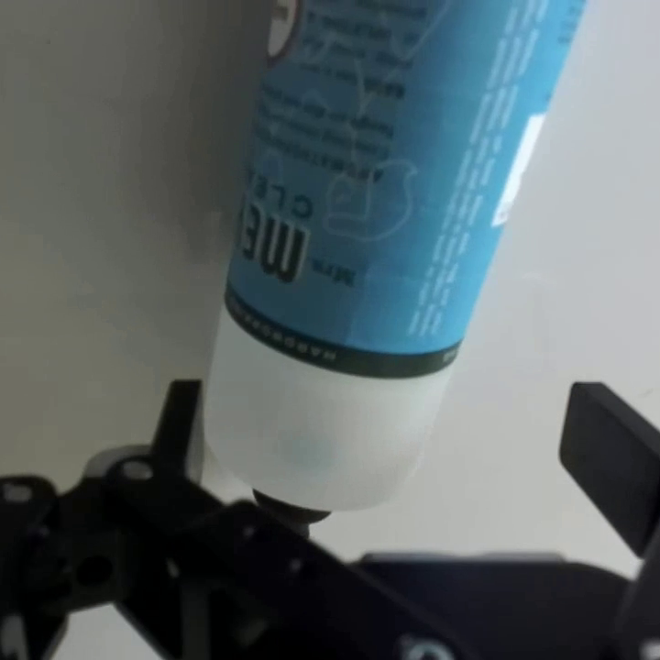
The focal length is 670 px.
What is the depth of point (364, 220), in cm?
13.5
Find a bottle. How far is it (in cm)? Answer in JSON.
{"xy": [409, 83], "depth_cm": 12.3}
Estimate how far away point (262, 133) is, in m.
0.14
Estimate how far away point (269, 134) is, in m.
0.14
